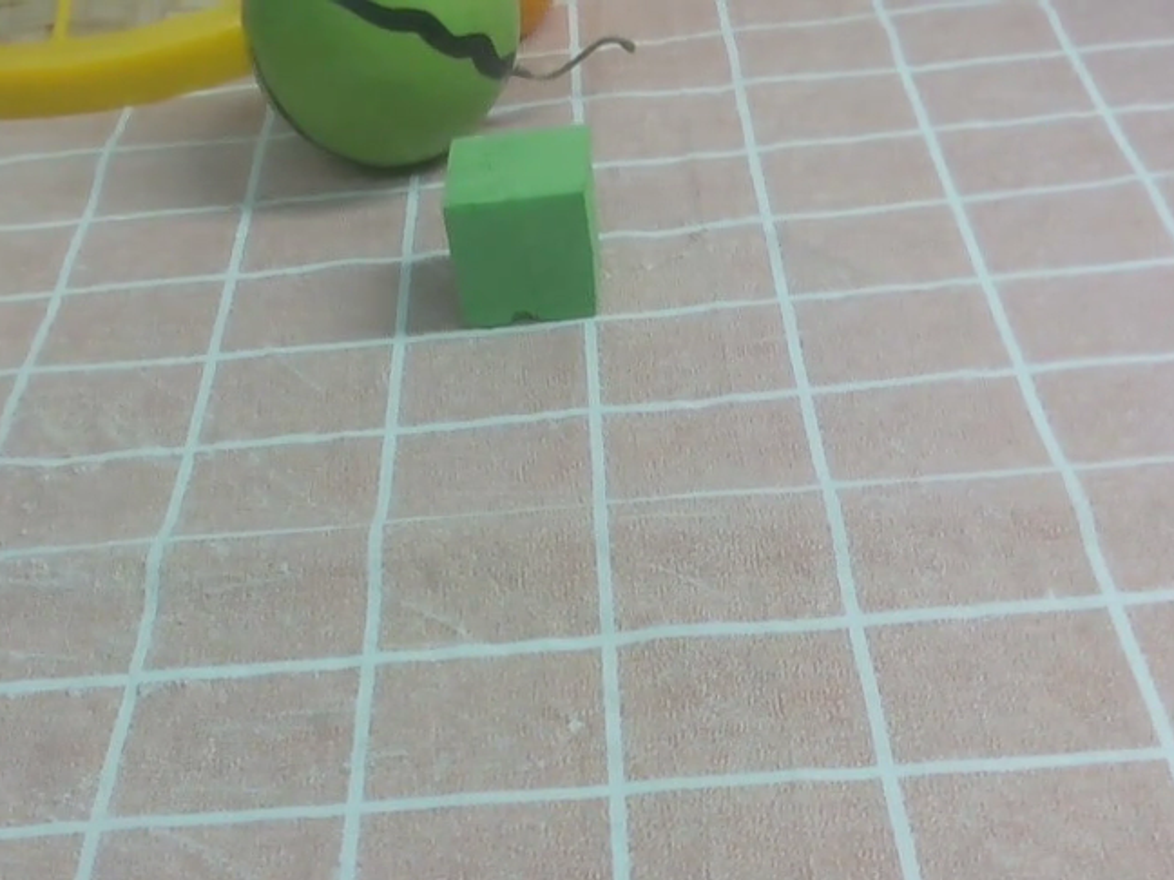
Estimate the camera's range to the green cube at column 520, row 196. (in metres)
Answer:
Its depth is about 0.388 metres.
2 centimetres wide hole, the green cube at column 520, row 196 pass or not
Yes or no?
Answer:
No
